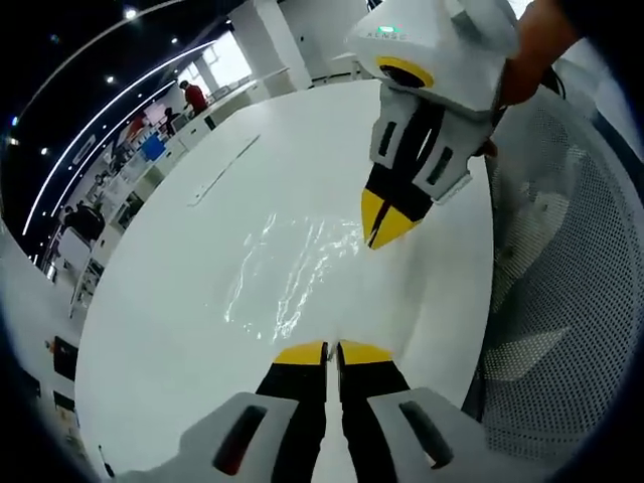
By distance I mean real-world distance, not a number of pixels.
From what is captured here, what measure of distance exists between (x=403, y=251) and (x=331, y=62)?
4.900 metres

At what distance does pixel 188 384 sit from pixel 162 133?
13.845ft

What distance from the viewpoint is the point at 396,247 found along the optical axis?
0.752ft

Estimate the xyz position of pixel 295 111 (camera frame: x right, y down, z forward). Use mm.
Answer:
(-107, -441, 612)

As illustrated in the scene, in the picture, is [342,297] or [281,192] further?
[281,192]

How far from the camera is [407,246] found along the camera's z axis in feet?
0.741

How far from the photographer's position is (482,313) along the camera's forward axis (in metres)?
0.157

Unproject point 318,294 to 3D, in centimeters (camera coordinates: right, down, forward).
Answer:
(-1.0, 5.6, 22.8)

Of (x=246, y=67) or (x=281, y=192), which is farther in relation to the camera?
(x=246, y=67)

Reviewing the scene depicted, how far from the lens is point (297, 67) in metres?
2.979

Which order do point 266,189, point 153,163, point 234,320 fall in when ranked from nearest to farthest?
point 234,320 → point 266,189 → point 153,163

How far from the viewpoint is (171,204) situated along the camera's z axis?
527 mm

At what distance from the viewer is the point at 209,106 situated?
2945mm

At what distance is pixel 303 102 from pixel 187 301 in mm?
727

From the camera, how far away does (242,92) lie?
2.103 metres

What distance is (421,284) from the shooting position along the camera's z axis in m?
0.197

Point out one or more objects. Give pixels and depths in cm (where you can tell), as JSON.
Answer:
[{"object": "thin long strip", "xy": [221, 173], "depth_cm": 49.6}, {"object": "white round table", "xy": [172, 302], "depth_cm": 29.4}, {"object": "grey mesh chair", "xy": [548, 293]}, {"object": "clear plastic zip bag", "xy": [293, 270]}]

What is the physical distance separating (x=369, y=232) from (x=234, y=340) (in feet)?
0.658
